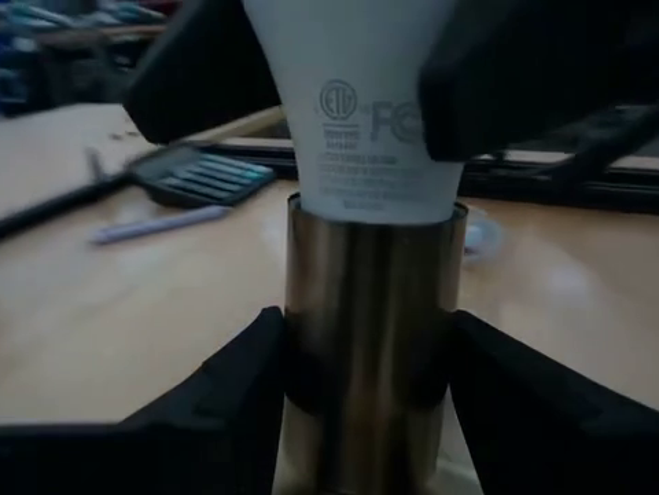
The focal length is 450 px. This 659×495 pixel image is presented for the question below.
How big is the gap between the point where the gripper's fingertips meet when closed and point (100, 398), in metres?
0.20

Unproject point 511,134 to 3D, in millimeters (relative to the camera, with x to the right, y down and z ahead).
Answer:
(22, -14, 55)

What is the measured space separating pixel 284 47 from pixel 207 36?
1.9 centimetres

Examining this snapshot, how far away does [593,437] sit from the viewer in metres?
0.05

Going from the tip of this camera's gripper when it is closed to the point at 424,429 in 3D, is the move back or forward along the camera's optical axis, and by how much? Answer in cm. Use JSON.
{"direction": "back", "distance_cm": 2.2}

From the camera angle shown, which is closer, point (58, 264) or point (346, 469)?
point (346, 469)

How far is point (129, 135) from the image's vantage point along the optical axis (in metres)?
0.88

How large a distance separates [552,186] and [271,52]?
426 mm

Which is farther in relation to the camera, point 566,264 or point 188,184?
point 188,184

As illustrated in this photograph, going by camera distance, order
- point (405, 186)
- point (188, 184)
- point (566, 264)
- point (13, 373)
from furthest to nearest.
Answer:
point (188, 184) > point (566, 264) > point (13, 373) > point (405, 186)

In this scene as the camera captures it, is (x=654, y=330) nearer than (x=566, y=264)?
Yes

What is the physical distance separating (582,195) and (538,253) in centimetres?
11.0

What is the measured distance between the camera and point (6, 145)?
2.802ft

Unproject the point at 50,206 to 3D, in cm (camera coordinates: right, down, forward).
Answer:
(-31.3, -4.5, 49.1)

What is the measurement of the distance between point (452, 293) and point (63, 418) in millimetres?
231

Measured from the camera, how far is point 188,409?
0.06m

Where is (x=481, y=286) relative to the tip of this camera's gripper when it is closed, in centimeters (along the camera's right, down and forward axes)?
(10.1, 0.9, 21.5)

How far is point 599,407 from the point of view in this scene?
2.39 inches

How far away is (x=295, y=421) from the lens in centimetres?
9.1

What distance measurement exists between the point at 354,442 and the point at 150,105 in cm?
7.5

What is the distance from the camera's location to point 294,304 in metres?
0.09

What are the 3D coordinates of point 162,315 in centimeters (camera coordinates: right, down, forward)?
(-11.7, 4.8, 31.1)

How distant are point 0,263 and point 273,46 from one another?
439mm

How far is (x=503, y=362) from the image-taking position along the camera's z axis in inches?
2.99

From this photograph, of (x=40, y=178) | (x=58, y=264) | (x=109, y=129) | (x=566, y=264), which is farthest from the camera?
(x=109, y=129)

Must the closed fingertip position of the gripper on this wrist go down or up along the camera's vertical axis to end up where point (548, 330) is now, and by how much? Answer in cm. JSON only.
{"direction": "down", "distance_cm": 3.2}

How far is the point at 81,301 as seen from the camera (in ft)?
1.09
